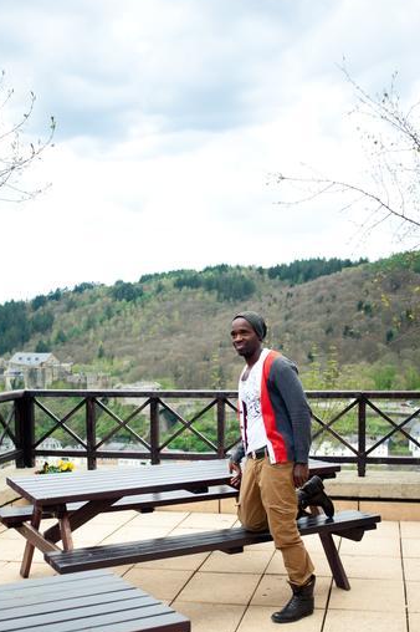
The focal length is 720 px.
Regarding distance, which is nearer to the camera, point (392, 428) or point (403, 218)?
point (403, 218)

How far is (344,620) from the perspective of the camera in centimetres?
361

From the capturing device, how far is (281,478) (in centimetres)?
364

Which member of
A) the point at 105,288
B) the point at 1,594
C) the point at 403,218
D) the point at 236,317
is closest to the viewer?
the point at 1,594

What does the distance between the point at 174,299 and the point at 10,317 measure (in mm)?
5617

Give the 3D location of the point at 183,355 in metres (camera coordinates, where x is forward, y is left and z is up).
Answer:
(10.10, 0.38, -0.56)

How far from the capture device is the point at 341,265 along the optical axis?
10.3 metres

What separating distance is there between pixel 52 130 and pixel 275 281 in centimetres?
852

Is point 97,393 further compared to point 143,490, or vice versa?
point 97,393

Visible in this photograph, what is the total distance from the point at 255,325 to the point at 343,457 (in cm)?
275

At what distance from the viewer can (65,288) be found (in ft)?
38.4

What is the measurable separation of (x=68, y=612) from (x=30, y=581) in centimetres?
43

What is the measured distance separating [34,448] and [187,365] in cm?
327

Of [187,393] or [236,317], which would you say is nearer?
[236,317]

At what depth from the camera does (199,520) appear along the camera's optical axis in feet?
18.8

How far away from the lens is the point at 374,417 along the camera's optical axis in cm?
613

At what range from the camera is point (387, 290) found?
6094mm

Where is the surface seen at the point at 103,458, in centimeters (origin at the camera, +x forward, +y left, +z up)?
(657, 99, -132)

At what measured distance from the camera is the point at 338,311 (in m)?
9.99

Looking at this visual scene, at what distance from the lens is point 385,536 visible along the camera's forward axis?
523 centimetres

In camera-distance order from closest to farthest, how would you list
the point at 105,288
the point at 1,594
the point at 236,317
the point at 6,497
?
the point at 1,594, the point at 236,317, the point at 6,497, the point at 105,288

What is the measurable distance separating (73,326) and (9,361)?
196 inches

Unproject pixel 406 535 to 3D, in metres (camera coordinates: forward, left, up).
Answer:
(5.26, -1.46, -1.63)
